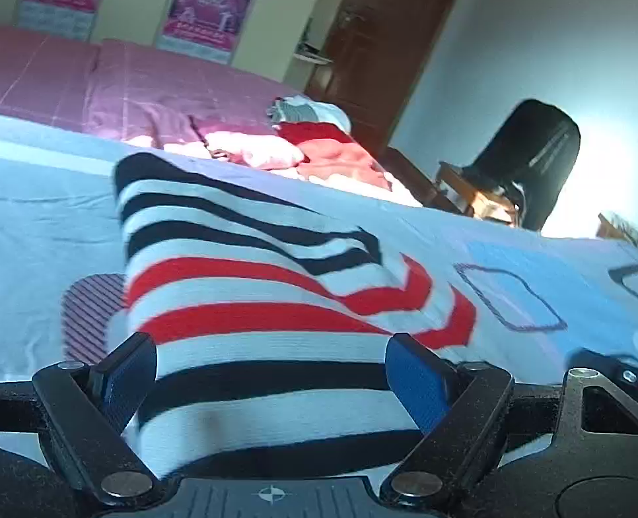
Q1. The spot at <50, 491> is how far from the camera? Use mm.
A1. 56mm.

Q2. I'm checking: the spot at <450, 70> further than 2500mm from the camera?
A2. Yes.

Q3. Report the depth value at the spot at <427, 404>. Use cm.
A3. 11.1cm.

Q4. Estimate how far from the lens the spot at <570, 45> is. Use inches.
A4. 96.4in.

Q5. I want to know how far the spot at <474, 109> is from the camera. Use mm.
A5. 3091mm.

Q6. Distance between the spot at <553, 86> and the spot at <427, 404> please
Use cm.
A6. 300.1cm.

